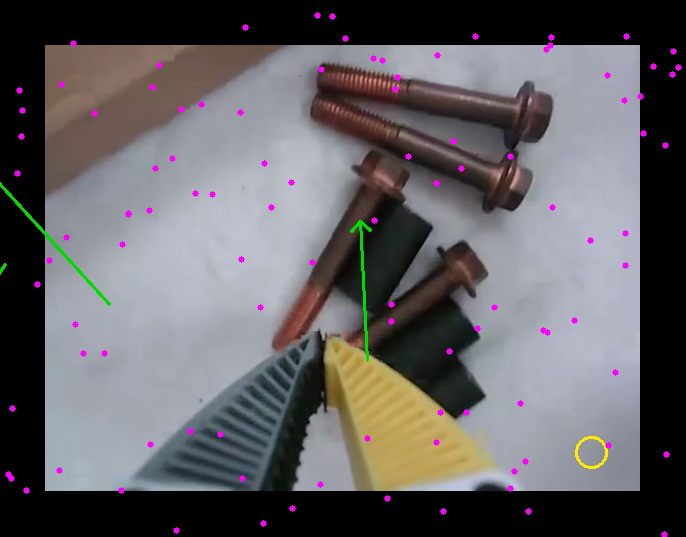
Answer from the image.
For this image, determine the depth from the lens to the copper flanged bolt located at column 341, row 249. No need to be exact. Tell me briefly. Roughly 154 millimetres.
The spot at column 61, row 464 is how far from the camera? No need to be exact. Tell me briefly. Roughly 178 millimetres.
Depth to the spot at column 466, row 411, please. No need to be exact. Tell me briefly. 172 millimetres.
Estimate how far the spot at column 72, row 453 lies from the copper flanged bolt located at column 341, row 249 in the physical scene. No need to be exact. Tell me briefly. roughly 134 millimetres
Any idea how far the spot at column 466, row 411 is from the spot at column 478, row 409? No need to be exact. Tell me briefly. 5 millimetres
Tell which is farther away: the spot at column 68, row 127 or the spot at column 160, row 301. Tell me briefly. The spot at column 160, row 301, I'd say.
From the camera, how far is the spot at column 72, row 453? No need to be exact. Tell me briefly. Roughly 178 millimetres.
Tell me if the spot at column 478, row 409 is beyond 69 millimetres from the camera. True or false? True
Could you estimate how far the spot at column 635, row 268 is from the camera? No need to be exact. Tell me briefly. Looks like 164 millimetres.
